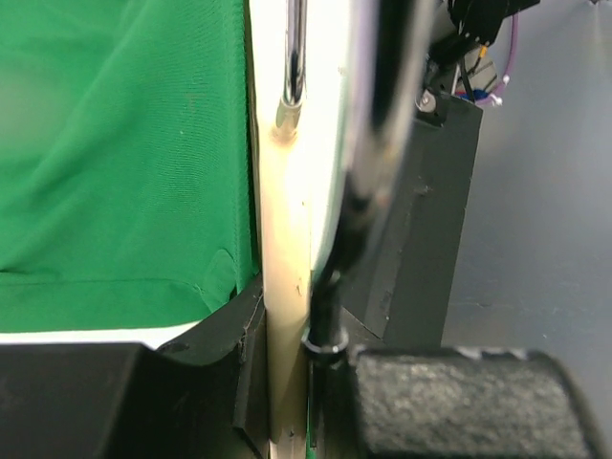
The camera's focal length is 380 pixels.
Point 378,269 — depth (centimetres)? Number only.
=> 39.4
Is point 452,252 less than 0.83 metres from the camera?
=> yes
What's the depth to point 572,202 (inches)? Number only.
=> 19.9
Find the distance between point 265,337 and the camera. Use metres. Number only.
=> 0.100
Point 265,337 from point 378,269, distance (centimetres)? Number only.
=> 30.7
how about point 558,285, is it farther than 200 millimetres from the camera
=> yes
